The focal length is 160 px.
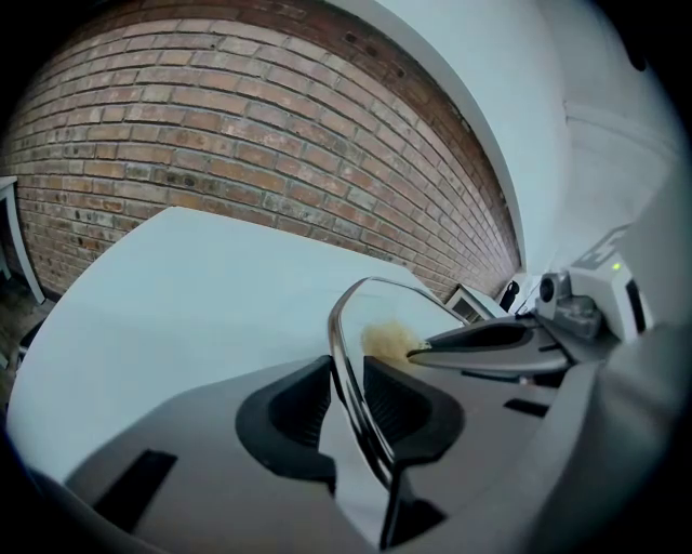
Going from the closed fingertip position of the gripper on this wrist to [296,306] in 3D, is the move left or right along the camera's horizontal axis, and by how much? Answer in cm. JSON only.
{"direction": "left", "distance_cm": 7.8}

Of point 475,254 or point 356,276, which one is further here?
point 475,254

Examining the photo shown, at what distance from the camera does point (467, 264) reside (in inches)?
44.39

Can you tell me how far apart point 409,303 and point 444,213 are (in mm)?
608

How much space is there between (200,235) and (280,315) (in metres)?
0.229

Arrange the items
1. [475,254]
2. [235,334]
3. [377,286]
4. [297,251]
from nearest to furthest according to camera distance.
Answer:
1. [235,334]
2. [297,251]
3. [377,286]
4. [475,254]

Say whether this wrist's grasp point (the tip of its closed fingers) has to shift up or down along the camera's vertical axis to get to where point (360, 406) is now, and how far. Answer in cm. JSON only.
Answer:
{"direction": "down", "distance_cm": 2.5}

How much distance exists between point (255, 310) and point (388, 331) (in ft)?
0.515

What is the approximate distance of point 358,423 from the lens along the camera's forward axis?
77 millimetres

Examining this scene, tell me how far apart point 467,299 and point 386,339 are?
145.2 cm

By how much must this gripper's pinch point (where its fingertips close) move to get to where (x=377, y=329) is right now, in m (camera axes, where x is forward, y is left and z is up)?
(0.018, -0.018, 0.011)

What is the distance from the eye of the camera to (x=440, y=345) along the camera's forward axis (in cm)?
11.4

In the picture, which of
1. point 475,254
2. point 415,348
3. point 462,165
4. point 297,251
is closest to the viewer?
point 415,348

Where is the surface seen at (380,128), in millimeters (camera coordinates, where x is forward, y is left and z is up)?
(423, -111, 489)

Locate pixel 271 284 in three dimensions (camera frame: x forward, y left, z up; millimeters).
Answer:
(239, 114, -11)

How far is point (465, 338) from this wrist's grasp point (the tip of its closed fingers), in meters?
0.090

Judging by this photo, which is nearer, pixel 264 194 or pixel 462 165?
pixel 264 194

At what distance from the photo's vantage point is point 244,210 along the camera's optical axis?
1.460 ft

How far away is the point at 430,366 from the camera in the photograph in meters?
0.090

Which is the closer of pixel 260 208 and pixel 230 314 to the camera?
pixel 230 314

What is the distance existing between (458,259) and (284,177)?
116.2 cm

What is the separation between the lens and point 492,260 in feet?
4.196

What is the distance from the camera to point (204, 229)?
0.852 ft

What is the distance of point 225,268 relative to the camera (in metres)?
0.213

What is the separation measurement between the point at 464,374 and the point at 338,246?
0.602 metres

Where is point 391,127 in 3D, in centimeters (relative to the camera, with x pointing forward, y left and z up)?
(42.9, -15.5, 50.8)

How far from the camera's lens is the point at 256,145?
13.89 inches
